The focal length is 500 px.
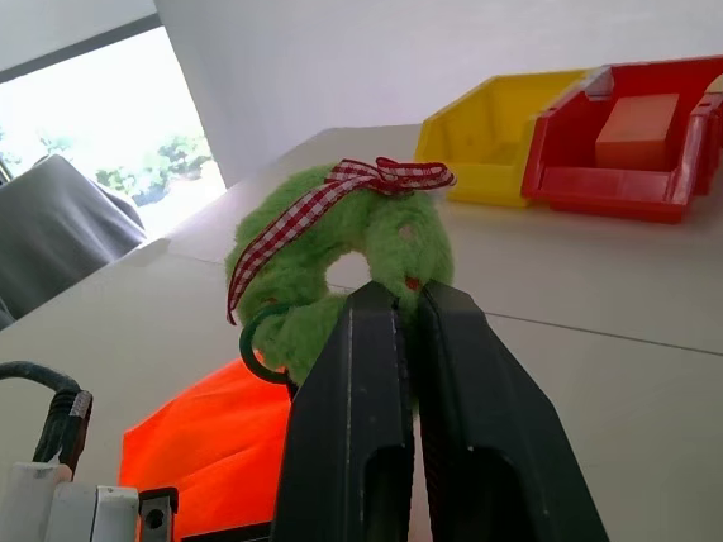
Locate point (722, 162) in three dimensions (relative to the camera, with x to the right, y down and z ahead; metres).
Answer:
(0.303, -0.091, 0.425)

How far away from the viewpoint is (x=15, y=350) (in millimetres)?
539

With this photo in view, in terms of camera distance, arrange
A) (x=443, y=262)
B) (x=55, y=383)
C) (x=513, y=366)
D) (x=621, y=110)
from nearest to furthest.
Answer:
(x=513, y=366) < (x=443, y=262) < (x=55, y=383) < (x=621, y=110)

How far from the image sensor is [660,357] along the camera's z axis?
275mm

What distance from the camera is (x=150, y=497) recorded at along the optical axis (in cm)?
17.7

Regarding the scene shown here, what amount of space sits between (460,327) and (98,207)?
1.044 meters

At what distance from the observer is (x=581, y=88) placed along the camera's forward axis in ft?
1.522

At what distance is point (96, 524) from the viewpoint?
0.491ft

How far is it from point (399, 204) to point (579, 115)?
1.380ft

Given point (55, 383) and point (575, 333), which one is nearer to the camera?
point (55, 383)

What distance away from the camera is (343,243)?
12.1 cm

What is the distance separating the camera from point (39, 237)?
34.75 inches

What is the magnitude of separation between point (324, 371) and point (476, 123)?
0.555 meters

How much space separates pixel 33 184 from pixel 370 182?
996 mm

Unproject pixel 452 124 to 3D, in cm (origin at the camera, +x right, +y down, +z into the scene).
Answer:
(9.8, -15.8, 54.1)

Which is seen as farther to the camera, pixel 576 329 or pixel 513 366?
pixel 576 329

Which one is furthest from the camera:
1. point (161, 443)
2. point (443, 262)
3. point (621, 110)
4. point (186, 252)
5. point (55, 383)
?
point (186, 252)

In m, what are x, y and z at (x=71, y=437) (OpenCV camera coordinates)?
(-0.102, 0.058, 0.173)

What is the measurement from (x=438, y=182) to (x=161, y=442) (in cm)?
26.7

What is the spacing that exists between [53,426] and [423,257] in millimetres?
153

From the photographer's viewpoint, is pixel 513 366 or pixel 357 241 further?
pixel 357 241

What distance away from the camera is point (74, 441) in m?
0.174

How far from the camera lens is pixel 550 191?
410mm
